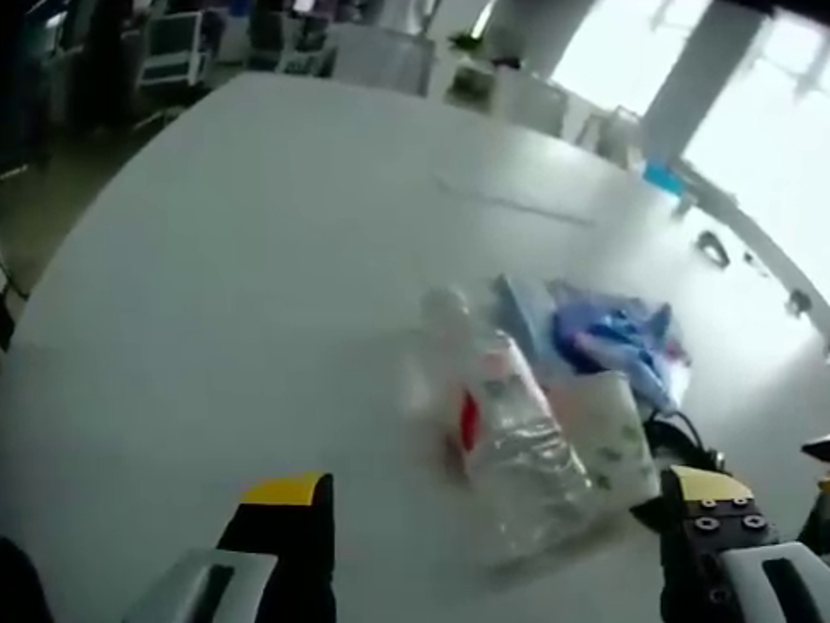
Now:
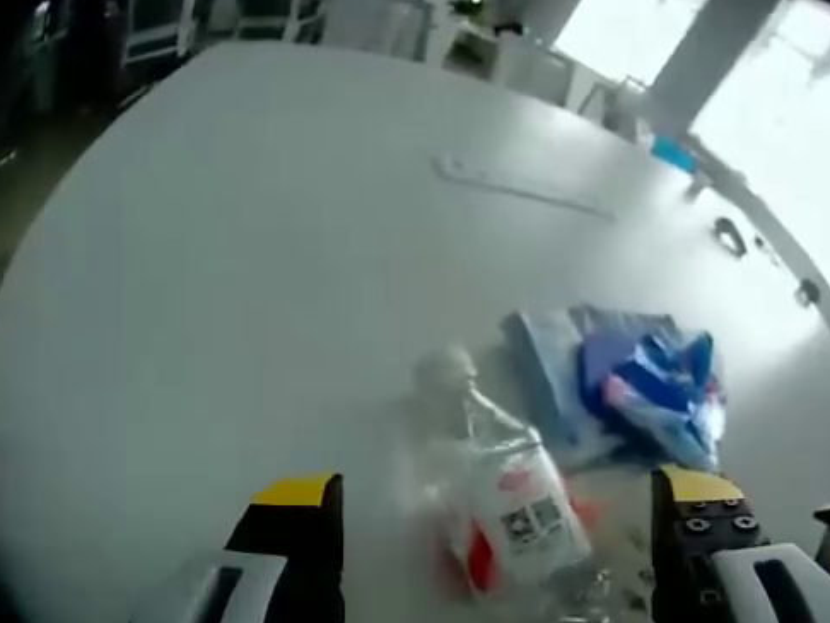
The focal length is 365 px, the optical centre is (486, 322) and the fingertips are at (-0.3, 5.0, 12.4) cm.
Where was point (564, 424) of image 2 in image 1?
[542, 364]
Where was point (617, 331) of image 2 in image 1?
[588, 304]
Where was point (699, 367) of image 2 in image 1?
[660, 330]
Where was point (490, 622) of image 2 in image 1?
[483, 507]
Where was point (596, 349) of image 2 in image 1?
[569, 315]
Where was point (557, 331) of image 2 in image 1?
[536, 297]
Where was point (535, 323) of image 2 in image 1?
[517, 287]
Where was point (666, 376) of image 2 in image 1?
[631, 336]
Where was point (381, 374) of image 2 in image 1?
[381, 324]
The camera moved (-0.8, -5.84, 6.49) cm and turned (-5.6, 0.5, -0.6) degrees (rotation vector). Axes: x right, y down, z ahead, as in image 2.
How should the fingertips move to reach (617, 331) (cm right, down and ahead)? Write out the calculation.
Same point in image 1: (588, 304)
Lens distortion: small
With the camera's turn undone = (588, 304) rotated by (5.6, -0.5, 0.6) degrees = (586, 269)
Shift in y = 269 − 331 = -62 px
Pixels from centre = 269 − 322 = -53 px
Depth = (focal length × move down − pixels from centre × move ahead) / shift = (365 × (-5.84) − (-53) × 6.49) / (-62) = (-2131.6 − (-343.97)) / (-62) = -1787.63 / (-62) = 28.8 cm
Right of the camera ≈ 10.9 cm
Down from the camera ≈ 0.8 cm
From the fingertips = (right, down, depth) − fingertips = (10.9, 0.8, 28.8) − (-0.3, 5.0, 12.4) = (11.2, -4.2, 16.4) cm
Is that point where the fingertips would close? no
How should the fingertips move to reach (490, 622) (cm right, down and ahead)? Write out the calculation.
Same point in image 1: (483, 507)
Lens distortion: too large to triangulate
Estimated depth ≈ 13.4 cm
Right of the camera ≈ 0.2 cm
Down from the camera ≈ 14.7 cm
From the fingertips = (right, down, depth) − fingertips = (0.2, 14.7, 13.4) − (-0.3, 5.0, 12.4) = (0.5, 9.7, 1.0) cm
Is that point where the fingertips would close? no
